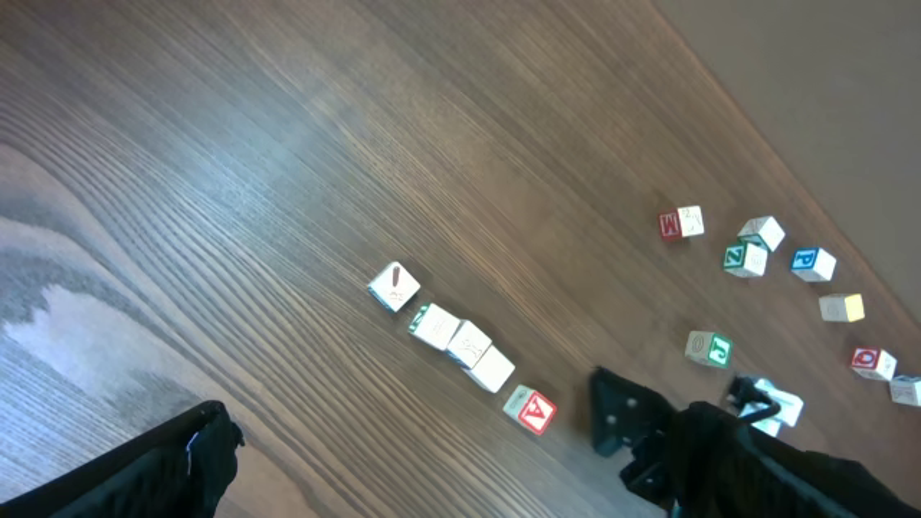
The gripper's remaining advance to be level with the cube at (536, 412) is 24.0 centimetres.
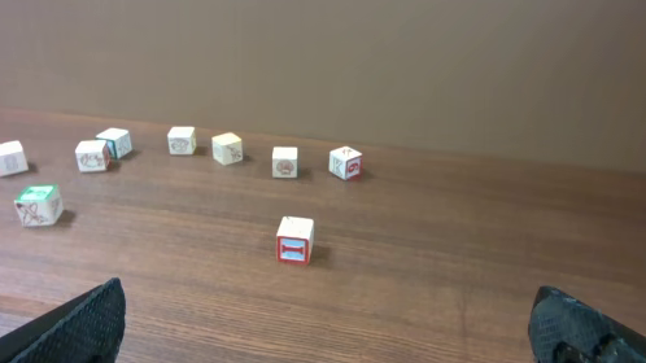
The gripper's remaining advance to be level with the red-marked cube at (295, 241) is 23.7 centimetres.
